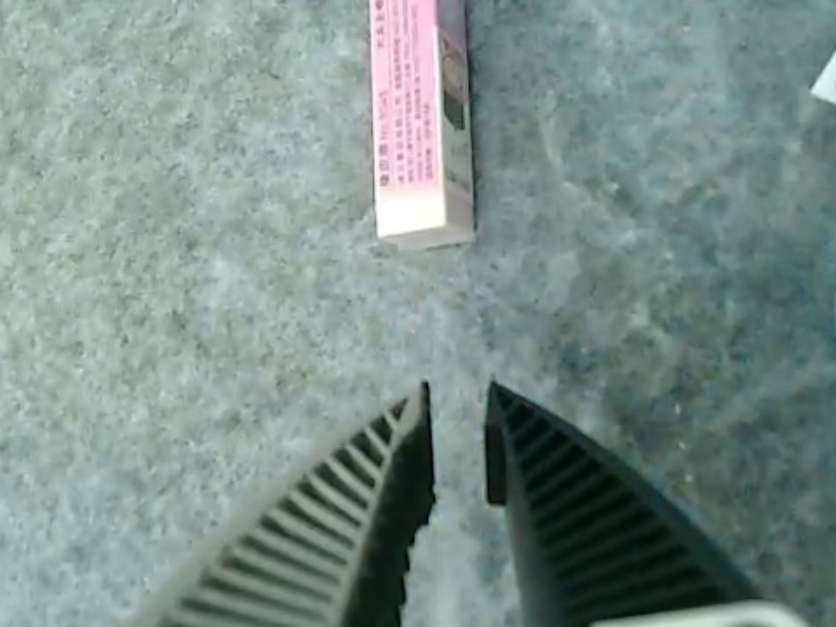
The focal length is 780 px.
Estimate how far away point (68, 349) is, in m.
0.192
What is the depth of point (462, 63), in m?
0.160
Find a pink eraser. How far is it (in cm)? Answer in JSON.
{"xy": [420, 100], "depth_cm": 15.0}
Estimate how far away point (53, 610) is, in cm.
18.3
